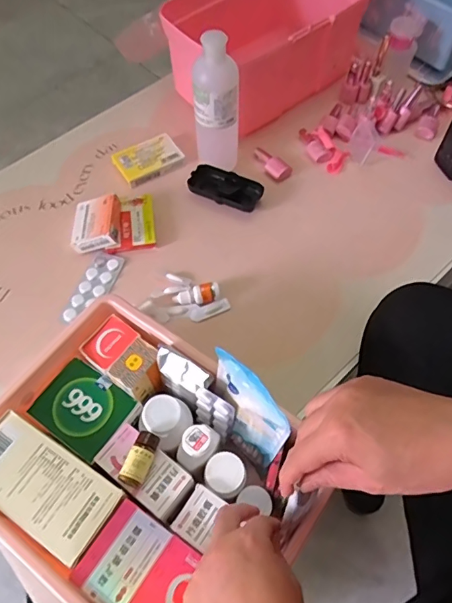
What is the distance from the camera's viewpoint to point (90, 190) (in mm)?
742

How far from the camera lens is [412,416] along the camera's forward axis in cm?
30.6

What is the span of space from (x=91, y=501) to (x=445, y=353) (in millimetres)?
381

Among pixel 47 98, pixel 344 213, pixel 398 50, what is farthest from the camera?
pixel 47 98

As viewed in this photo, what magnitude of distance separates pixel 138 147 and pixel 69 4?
1.204 m

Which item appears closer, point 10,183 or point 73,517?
point 73,517

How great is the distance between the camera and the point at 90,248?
663mm

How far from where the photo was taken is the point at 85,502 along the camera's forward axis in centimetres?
41.9

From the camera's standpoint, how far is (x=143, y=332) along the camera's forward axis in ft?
1.687

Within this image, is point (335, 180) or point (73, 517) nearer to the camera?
point (73, 517)

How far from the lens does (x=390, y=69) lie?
82.7cm

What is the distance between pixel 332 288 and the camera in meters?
0.652

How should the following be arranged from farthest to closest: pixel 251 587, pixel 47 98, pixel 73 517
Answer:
pixel 47 98 → pixel 73 517 → pixel 251 587

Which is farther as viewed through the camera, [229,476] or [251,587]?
[229,476]

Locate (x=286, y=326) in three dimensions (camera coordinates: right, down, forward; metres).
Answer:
(0.081, 0.033, 0.635)

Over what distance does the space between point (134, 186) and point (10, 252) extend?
207mm

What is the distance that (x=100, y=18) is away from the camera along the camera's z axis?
5.189 ft

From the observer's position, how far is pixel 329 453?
311mm

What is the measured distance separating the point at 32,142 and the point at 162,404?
1.101 meters

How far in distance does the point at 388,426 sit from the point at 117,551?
0.256 metres

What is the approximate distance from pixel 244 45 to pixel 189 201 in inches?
18.03

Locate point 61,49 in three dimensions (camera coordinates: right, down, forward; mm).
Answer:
(-528, -811, 1534)

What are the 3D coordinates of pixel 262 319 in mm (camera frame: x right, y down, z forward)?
(49, 23, 634)
